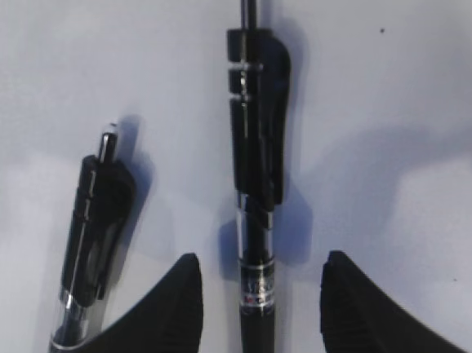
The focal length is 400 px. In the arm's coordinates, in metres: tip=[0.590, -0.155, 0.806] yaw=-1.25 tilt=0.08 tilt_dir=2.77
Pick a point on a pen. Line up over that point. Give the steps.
Pen: pixel (256, 203)
Going straight down, the gripper lands at: (259, 264)
Gap right in the image ≈ -0.001 m
Gap up in the image ≈ 0.020 m
Image right, in the arm's axes = (cos(yaw), sin(yaw)) = (cos(-1.25), sin(-1.25)) = (0.315, -0.949)
Image up, in the arm's axes = (-sin(yaw), cos(yaw)) = (0.949, 0.315)
Move = gap right * image right + gap up * image up = -0.001 * (0.315, -0.949) + 0.020 * (0.949, 0.315) = (0.019, 0.007) m
Target = tip + move = (0.590, -0.155) + (0.019, 0.007) = (0.609, -0.148) m
Length of the move = sqrt(0.019^2 + 0.007^2) = 0.02025 m
Already lined up (within 0.02 m)? 0.02025 >= 0.02, so no
